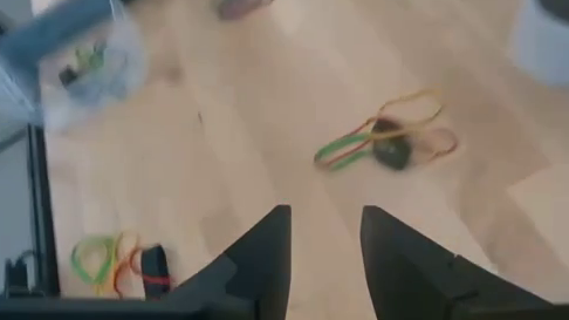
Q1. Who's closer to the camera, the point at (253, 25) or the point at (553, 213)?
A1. The point at (553, 213).

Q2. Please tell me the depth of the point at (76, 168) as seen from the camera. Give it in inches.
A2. 20.1 inches.

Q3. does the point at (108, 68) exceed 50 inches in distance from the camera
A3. No.

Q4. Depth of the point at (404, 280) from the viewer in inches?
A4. 3.0 inches.

